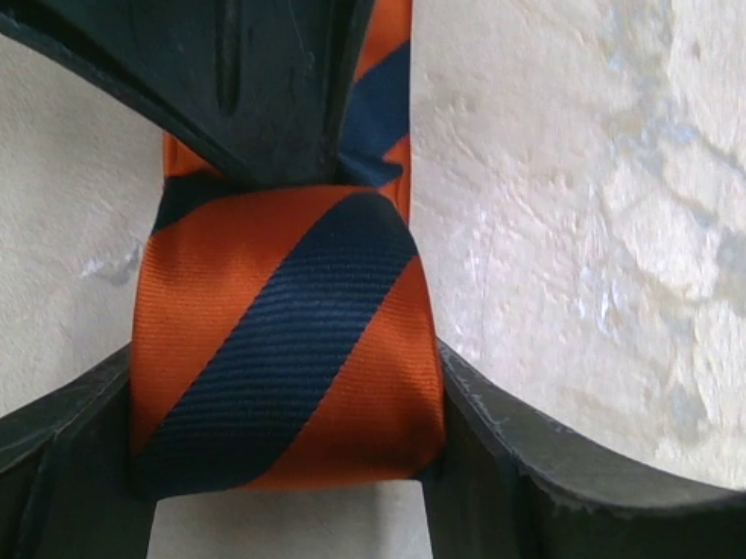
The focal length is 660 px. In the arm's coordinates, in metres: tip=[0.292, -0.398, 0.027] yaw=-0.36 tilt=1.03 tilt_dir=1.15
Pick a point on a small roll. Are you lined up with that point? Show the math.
Small roll: at (280, 341)
Spot straight below the gripper: (292, 344)
Gap right in the picture ≈ -0.004 m
Gap up in the picture ≈ 0.000 m
Picture right, in the arm's axes = (cos(yaw), sin(yaw)) = (cos(-0.36), sin(-0.36)) = (0.936, -0.352)
Picture up, in the arm's axes = (-sin(yaw), cos(yaw)) = (0.352, 0.936)
Move = gap right × picture right + gap up × picture up = -0.004 × (0.936, -0.352) + 0.000 × (0.352, 0.936) = (-0.004, 0.001) m
Goal = tip + move = (0.292, -0.398) + (-0.004, 0.001) = (0.288, -0.397) m
Distance to move = √((-0.004)² + 0.001²) = 0.004 m
Lined up (within 0.02 m)? 0.004 < 0.02, so yes
